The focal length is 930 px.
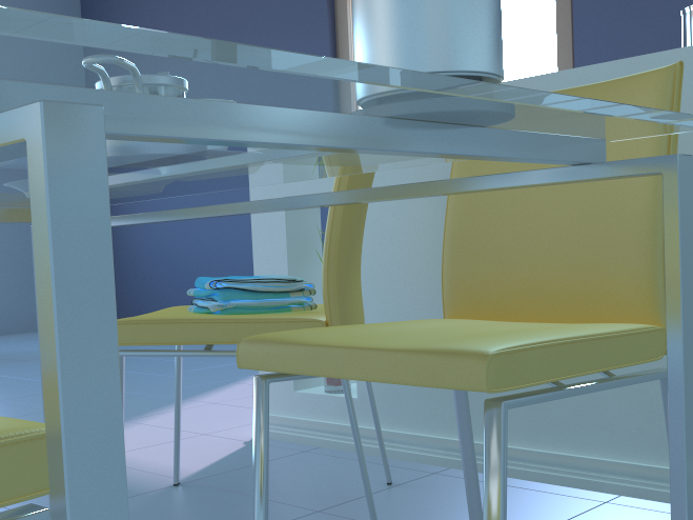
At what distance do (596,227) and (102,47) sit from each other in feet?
3.09

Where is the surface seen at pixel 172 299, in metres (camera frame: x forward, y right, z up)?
(6.29, -1.18, -0.27)

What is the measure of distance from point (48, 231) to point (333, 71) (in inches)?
7.9

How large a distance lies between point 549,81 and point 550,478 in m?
0.77

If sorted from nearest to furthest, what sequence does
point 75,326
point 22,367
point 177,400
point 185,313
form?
point 75,326 < point 185,313 < point 177,400 < point 22,367

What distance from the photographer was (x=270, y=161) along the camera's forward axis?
3.20 ft

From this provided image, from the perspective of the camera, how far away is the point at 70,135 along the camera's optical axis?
403 millimetres

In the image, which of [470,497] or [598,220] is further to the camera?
[470,497]

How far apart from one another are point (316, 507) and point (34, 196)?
143 cm

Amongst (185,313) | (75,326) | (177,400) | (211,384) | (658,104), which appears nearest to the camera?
(75,326)

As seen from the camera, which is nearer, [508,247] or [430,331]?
[430,331]

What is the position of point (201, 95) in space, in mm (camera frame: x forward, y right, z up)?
(552, -86, 97)

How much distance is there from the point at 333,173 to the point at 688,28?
0.98 m

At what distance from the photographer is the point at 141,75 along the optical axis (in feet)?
1.58

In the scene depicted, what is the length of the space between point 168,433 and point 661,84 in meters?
1.73

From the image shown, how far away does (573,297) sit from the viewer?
127 centimetres

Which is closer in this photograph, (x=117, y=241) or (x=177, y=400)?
(x=177, y=400)

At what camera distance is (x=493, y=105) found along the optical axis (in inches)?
26.2

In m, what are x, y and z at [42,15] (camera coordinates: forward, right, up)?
(0.39, -0.13, 0.10)

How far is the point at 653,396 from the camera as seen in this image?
1.71 m

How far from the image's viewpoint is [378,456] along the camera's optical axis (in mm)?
2150

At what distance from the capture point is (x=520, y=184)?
97cm

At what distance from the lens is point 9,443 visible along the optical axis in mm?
556
